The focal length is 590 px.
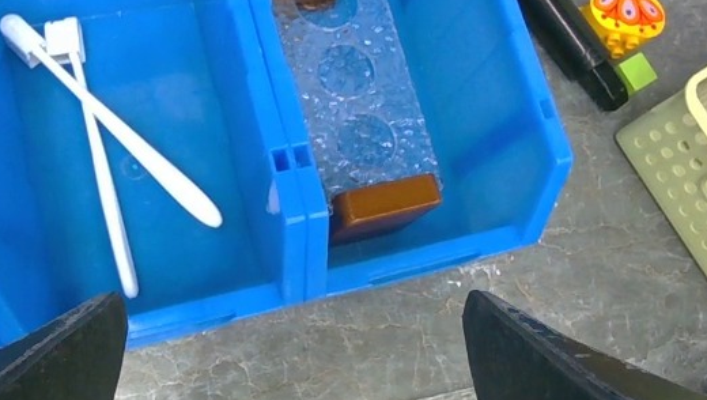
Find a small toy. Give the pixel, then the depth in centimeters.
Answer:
[624,15], 47.0 centimeters

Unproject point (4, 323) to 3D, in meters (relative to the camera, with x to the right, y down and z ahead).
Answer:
(-0.157, 0.055, 0.248)

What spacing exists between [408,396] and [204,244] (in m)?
0.166

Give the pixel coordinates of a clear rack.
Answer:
[348, 83]

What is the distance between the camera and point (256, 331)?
36.7cm

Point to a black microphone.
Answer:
(559, 8)

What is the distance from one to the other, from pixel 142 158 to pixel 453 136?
0.209 m

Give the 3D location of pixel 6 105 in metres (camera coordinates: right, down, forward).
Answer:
(-0.205, -0.056, 0.332)

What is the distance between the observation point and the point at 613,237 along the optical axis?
1.488ft

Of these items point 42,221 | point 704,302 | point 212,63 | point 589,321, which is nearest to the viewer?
point 42,221

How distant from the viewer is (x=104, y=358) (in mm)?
126

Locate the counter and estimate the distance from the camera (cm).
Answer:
(586,287), 43.7 cm

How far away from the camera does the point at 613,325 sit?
435 millimetres

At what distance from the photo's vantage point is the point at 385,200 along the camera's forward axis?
0.324 m

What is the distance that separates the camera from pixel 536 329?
4.50 inches

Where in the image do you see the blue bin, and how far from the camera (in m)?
[532, 138], 0.338 m

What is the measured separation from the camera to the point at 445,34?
1.314ft

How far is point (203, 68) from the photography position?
397 mm

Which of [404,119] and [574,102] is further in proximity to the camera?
[574,102]

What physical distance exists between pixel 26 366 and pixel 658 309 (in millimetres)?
456

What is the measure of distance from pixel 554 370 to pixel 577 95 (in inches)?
16.53

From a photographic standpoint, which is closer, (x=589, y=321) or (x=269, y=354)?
(x=269, y=354)
